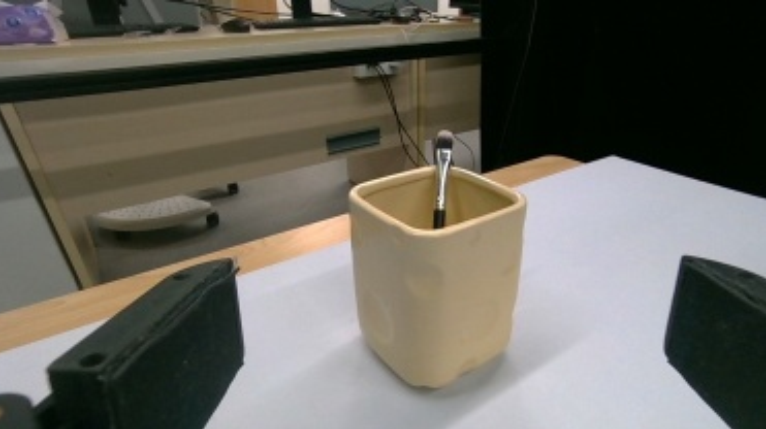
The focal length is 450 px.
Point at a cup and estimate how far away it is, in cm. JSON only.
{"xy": [436, 275], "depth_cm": 22.0}
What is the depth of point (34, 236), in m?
1.144
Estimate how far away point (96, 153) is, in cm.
117.4
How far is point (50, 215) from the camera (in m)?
1.163
